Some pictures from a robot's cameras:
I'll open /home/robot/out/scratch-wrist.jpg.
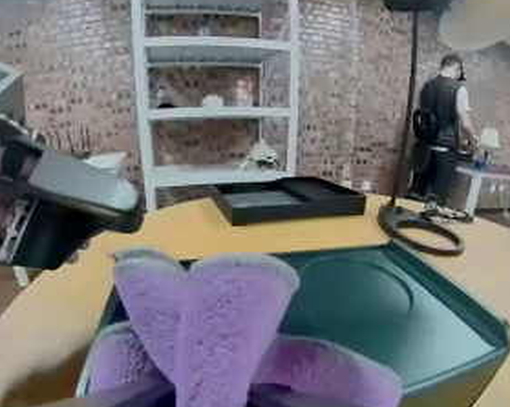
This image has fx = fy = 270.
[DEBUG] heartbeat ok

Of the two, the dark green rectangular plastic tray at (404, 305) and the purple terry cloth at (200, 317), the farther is the dark green rectangular plastic tray.
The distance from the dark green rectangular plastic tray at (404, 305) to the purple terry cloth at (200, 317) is 159 mm.
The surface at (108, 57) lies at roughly 2068 mm from the camera.
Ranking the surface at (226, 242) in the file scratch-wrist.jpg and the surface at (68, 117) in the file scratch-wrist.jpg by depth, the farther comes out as the surface at (68, 117) in the file scratch-wrist.jpg.
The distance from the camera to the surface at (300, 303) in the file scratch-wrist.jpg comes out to 179 mm.
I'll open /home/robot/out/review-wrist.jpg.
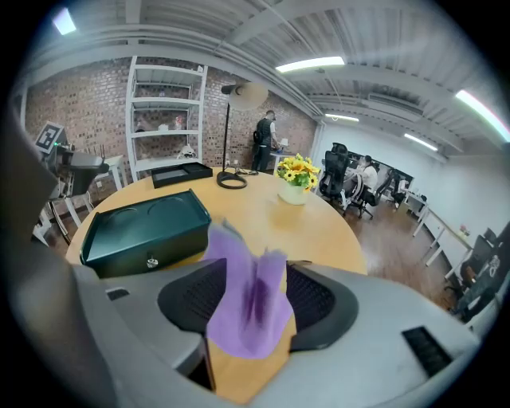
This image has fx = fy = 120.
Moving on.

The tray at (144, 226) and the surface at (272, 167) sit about 3826 mm from each other.
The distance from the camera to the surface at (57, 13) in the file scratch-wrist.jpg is 1838 mm.
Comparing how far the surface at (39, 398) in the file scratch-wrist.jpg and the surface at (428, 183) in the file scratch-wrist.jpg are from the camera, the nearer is the surface at (39, 398) in the file scratch-wrist.jpg.
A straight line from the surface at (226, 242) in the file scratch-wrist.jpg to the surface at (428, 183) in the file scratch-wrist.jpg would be 2658 mm long.
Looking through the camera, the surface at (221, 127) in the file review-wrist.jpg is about 2401 mm away.
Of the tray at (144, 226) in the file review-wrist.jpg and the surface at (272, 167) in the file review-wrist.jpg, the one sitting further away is the surface at (272, 167) in the file review-wrist.jpg.
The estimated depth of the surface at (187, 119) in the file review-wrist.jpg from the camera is 1825 mm.
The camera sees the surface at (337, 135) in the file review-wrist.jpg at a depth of 3934 mm.
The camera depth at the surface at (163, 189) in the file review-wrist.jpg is 448 mm.
